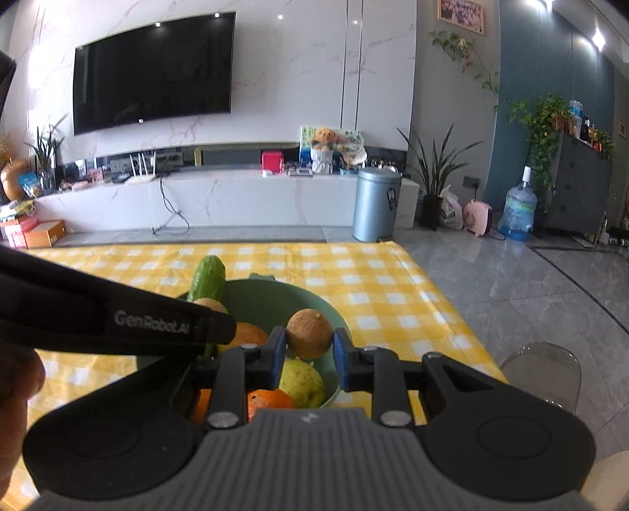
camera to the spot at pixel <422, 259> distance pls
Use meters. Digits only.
1.50

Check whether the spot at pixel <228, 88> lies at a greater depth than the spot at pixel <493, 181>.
no

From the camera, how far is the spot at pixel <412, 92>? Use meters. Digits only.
1.68

